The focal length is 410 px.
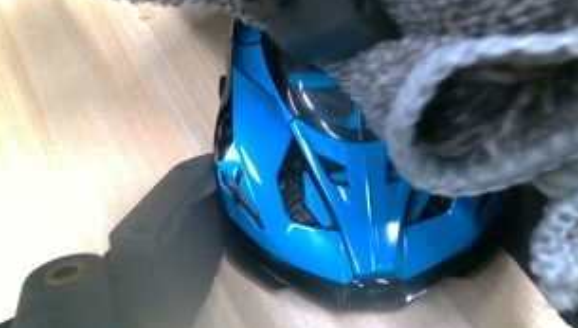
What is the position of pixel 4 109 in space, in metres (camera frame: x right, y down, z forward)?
(-0.088, -0.017, 0.135)

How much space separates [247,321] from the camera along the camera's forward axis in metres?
0.10

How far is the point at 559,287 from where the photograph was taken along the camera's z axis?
2.37 inches

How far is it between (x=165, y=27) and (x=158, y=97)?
0.101 ft

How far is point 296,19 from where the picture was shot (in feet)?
0.22

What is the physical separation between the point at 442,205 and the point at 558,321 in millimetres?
48

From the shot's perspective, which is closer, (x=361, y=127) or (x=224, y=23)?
(x=361, y=127)

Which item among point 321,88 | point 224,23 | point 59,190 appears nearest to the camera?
point 321,88

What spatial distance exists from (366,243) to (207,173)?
35mm

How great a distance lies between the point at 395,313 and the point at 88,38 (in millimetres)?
133

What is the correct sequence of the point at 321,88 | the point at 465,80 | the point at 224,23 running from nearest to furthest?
the point at 465,80 < the point at 321,88 < the point at 224,23

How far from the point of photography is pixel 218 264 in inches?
3.69

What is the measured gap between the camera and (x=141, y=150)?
123 millimetres

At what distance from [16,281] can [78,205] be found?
22 millimetres

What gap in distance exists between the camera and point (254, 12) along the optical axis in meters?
0.07

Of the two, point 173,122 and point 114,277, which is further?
point 173,122

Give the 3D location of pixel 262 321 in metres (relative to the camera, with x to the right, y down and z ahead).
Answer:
(-0.006, 0.036, 0.097)

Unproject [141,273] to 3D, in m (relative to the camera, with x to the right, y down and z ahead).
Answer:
(-0.023, 0.017, 0.066)

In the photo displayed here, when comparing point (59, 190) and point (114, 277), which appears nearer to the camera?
point (114, 277)

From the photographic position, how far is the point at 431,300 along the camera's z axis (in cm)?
9.5

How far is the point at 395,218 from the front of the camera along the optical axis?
0.234ft

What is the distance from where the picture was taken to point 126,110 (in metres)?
0.13

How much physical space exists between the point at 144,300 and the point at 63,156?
0.244ft
